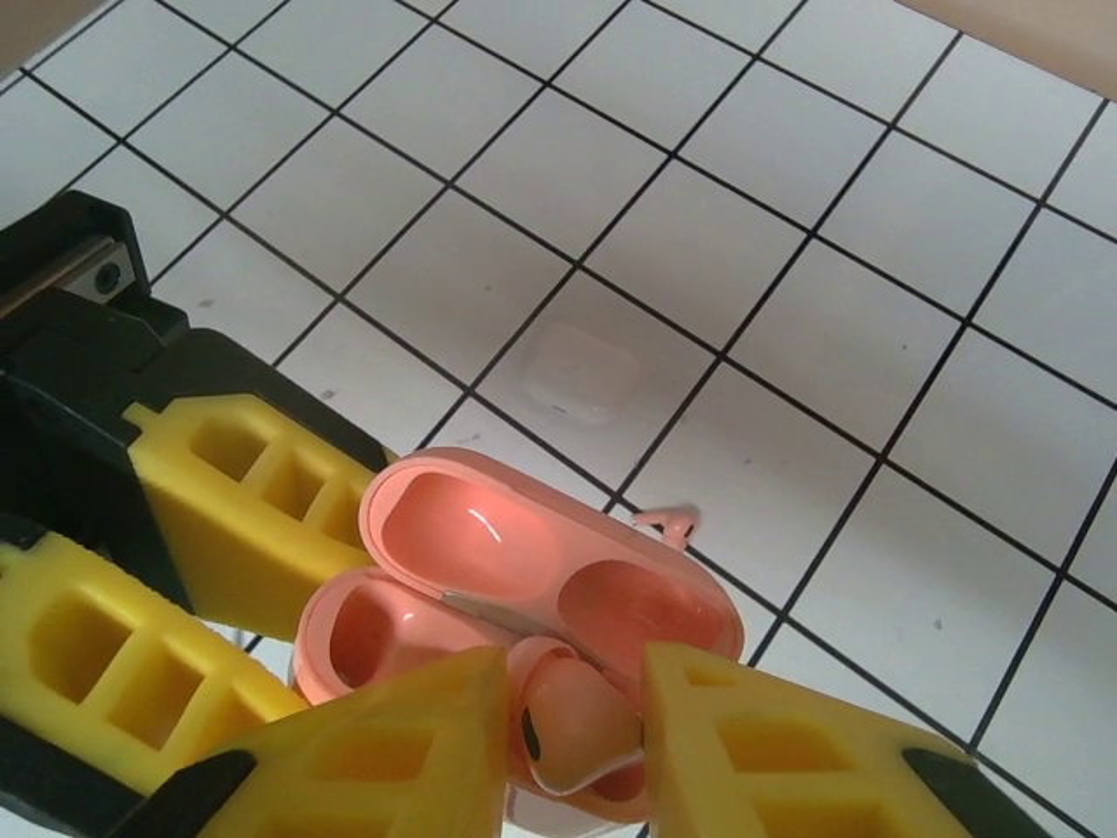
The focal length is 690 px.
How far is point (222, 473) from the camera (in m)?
0.10
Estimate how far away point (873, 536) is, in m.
0.35
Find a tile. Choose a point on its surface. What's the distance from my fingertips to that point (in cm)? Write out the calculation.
Where the fingertips would meet: at (573, 680), depth ≈ 9.3 cm
Tile: at (936, 226), depth ≈ 40.8 cm
Forward = object depth - fingertip depth = 40.8 - 9.3 = 31.5 cm
Right of the fingertips ≈ 22.4 cm
Down from the fingertips ≈ -15.4 cm
Distance = sqrt(forward^2 + right^2 + down^2) = sqrt(31.5^2 + 22.4^2 + (-15.4)^2) = 41.6 cm
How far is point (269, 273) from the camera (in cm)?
41.1
